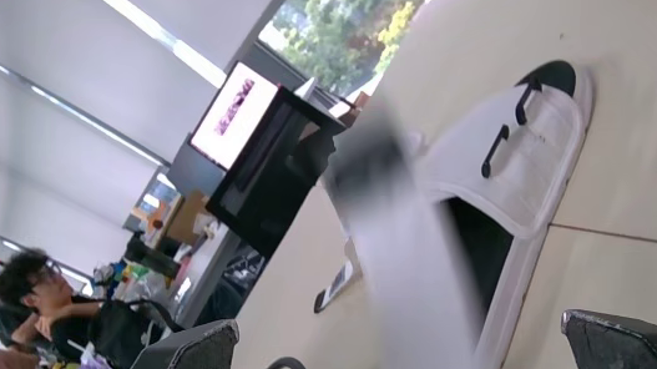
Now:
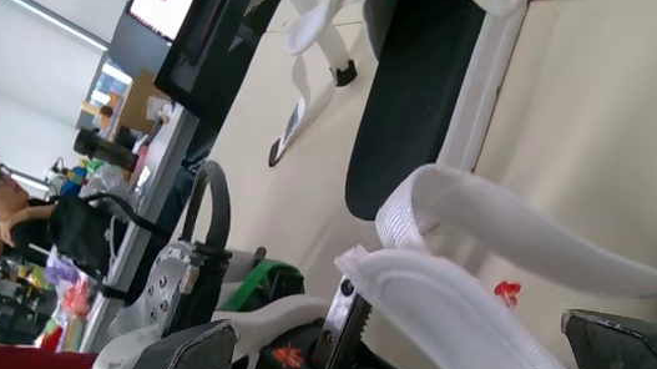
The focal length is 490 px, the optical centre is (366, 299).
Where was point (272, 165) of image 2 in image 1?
[317, 312]
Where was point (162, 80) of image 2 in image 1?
[213, 204]
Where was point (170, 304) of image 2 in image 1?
out of view
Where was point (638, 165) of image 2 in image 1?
out of view
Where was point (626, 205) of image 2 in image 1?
out of view
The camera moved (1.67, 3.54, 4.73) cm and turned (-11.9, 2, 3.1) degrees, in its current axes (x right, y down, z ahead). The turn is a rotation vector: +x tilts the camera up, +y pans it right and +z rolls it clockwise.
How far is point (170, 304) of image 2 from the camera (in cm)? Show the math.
Same point in image 1: out of view, so can't triangulate
Estimated depth ≈ 19.8 cm
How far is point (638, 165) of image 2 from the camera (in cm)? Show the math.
Same point in image 1: out of view, so can't triangulate
Estimated depth ≈ 16.3 cm
